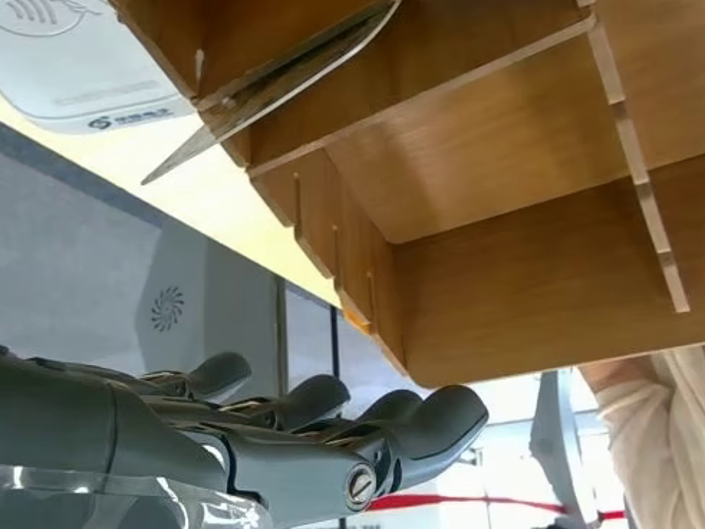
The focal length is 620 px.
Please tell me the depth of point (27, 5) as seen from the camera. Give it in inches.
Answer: From where the picture was taken, point (27, 5) is about 7.8 inches away.
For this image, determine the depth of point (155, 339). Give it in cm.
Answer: Point (155, 339) sits 122.3 centimeters from the camera.
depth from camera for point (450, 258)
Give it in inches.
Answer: The camera sees point (450, 258) at a depth of 10.2 inches.
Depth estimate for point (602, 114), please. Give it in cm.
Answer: From the lens, point (602, 114) is about 21.8 centimeters away.
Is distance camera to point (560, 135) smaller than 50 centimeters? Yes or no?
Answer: Yes.
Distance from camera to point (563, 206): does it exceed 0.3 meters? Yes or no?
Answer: No.
